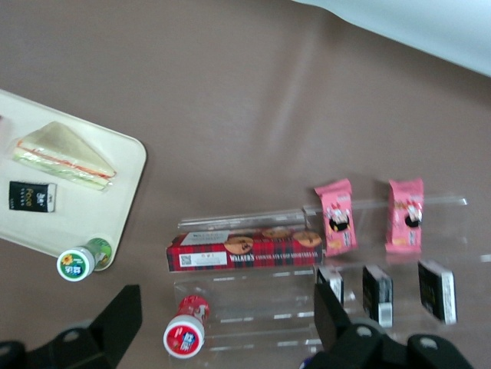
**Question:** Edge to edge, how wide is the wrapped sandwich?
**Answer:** About 8.7 cm.

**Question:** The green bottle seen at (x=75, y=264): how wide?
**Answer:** About 4.8 cm across.

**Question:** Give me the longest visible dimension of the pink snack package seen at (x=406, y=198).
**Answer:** My estimate is 12.1 cm.

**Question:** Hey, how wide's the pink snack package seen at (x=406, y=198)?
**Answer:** About 5.2 cm, judging by the image.

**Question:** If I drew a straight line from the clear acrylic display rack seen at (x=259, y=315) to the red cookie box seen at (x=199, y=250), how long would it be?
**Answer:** Roughly 20.7 cm.

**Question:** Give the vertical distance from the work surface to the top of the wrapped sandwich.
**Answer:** Its top is 2.3 cm up.

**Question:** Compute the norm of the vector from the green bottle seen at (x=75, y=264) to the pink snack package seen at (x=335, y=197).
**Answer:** It's about 44.5 cm.

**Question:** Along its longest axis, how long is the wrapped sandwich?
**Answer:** Somewhere around 17.1 cm.

